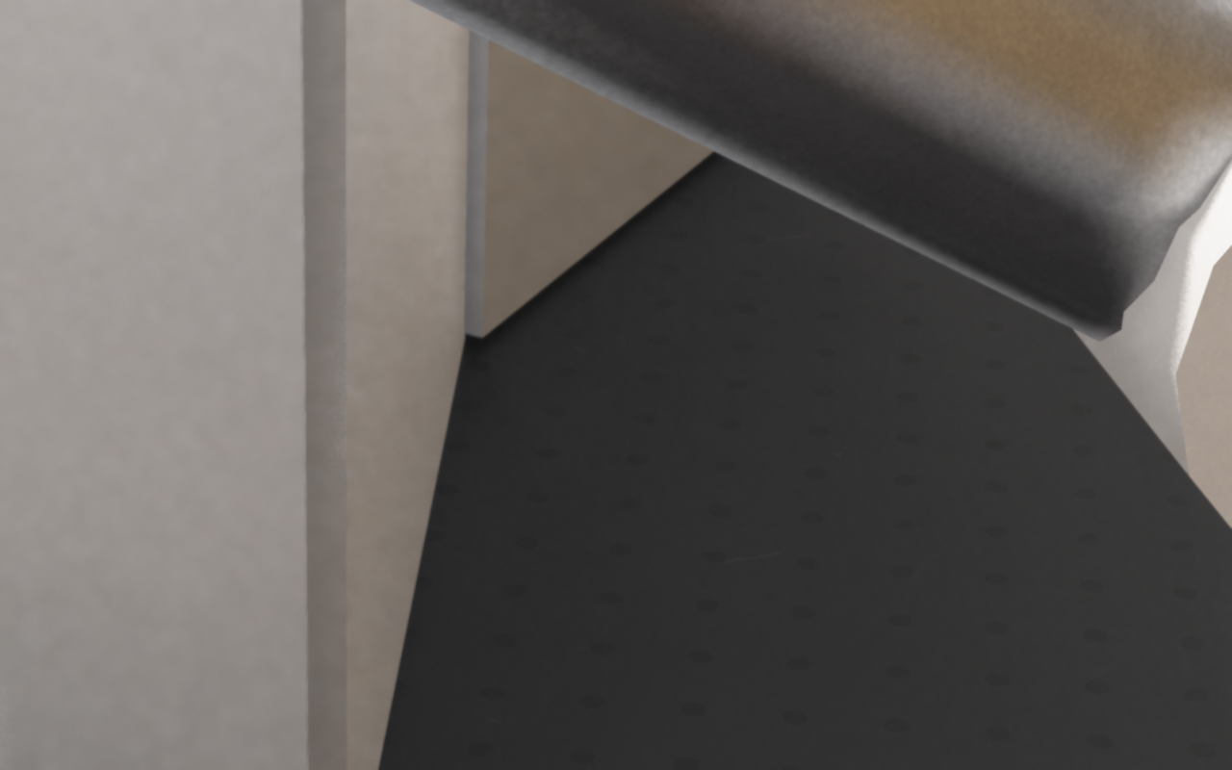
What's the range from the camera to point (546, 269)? Approximately 98.8 centimetres.
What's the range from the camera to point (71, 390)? Approximately 66.7 centimetres.
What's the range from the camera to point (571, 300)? Approximately 98.9 centimetres.
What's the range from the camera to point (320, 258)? Approximately 65.5 centimetres.
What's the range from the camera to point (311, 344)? Approximately 66.4 centimetres.
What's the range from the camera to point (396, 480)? Approximately 78.2 centimetres.
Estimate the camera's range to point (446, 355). Approximately 90.4 centimetres.
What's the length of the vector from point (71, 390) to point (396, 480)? Approximately 12.9 centimetres.
